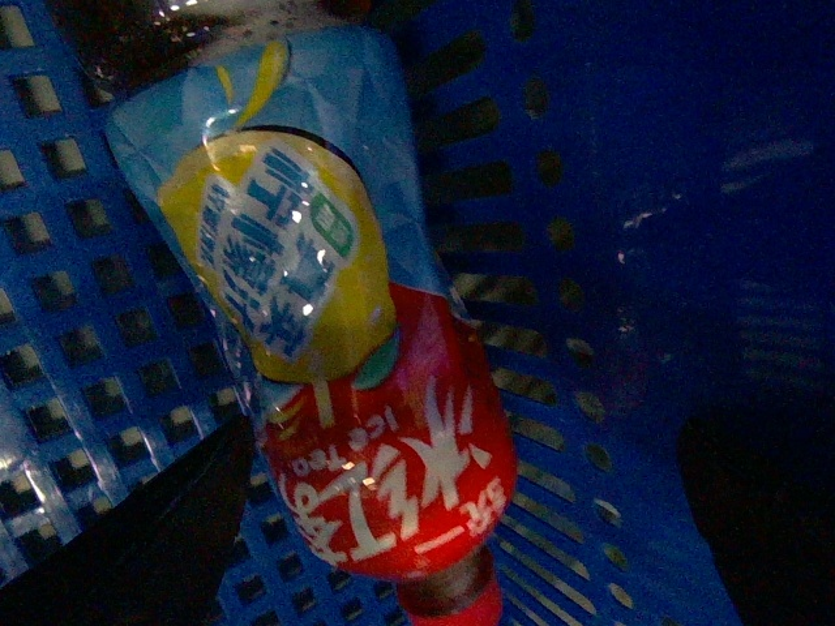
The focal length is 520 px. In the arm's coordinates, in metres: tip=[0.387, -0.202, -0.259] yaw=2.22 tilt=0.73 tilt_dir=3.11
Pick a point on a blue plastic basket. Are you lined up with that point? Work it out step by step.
Blue plastic basket: pixel (80, 261)
Going straight down, the gripper lands at: (426, 425)
Error right in the picture ≈ -0.067 m
Error up in the picture ≈ 0.036 m
Picture right, in the arm's axes = (cos(yaw), sin(yaw)) = (cos(2.22), sin(2.22)) = (-0.605, 0.797)
Picture up, in the arm's axes = (-sin(yaw), cos(yaw)) = (-0.797, -0.605)
Move = error right × picture right + error up × picture up = -0.067 × (-0.605, 0.797) + 0.036 × (-0.797, -0.605) = (0.012, -0.075) m
Target = tip + move = (0.387, -0.202) + (0.012, -0.075) = (0.399, -0.277) m
Distance to move = √(0.012² + (-0.075)²) = 0.076 m
Lined up (within 0.02 m)? 0.076 ≥ 0.02, so no
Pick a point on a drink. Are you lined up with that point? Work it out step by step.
Drink: pixel (377, 432)
Going straight down, the gripper lands at: (426, 425)
Error right in the picture ≈ -0.010 m
Error up in the picture ≈ -0.001 m
Picture right, in the arm's axes = (cos(yaw), sin(yaw)) = (cos(2.22), sin(2.22)) = (-0.605, 0.797)
Picture up, in the arm's axes = (-sin(yaw), cos(yaw)) = (-0.797, -0.605)
Move = error right × picture right + error up × picture up = -0.010 × (-0.605, 0.797) + (-0.001) × (-0.797, -0.605) = (0.007, -0.007) m
Target = tip + move = (0.387, -0.202) + (0.007, -0.007) = (0.394, -0.209) m
Distance to move = √(0.007² + (-0.007)²) = 0.010 m
Lined up (within 0.02 m)? 0.010 < 0.02, so yes
